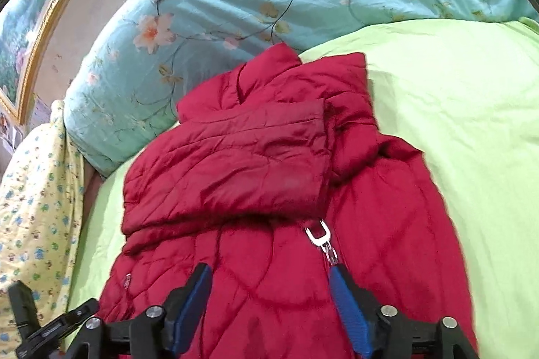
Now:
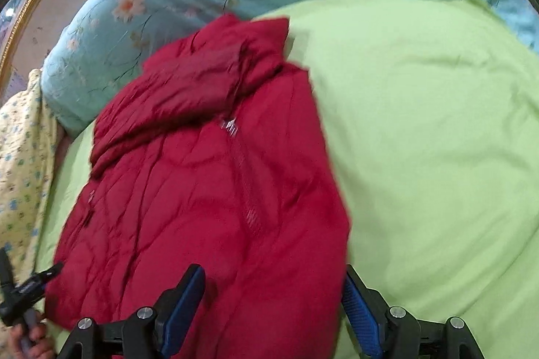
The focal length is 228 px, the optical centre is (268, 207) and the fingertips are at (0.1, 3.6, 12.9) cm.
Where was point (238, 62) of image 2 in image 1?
[324, 134]
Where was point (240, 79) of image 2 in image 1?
[329, 161]
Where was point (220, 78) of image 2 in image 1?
[299, 158]
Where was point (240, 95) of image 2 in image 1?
[330, 187]
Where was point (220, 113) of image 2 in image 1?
[308, 219]
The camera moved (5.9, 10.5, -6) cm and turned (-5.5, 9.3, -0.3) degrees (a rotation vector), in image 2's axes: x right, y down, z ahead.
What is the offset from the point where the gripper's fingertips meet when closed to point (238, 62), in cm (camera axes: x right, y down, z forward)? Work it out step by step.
In image 1: (324, 134)
Lens distortion: too large to triangulate
Estimated depth ≈ 25.6 cm
Right of the camera ≈ -3.9 cm
Down from the camera ≈ -19.2 cm
Offset = (right, down, depth) - fingertips = (-3.9, -19.2, 25.6) - (0.1, 3.6, 12.9) = (-4.0, -22.8, 12.7) cm
Would closing now pinch that exact spot? no
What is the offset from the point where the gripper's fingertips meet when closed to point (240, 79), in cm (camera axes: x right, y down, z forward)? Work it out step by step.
In image 1: (329, 161)
Lens distortion: too large to triangulate
Estimated depth ≈ 25.7 cm
Right of the camera ≈ -3.6 cm
Down from the camera ≈ -16.4 cm
Offset = (right, down, depth) - fingertips = (-3.6, -16.4, 25.7) - (0.1, 3.6, 12.9) = (-3.7, -20.0, 12.8) cm
Would closing now pinch that exact spot? no
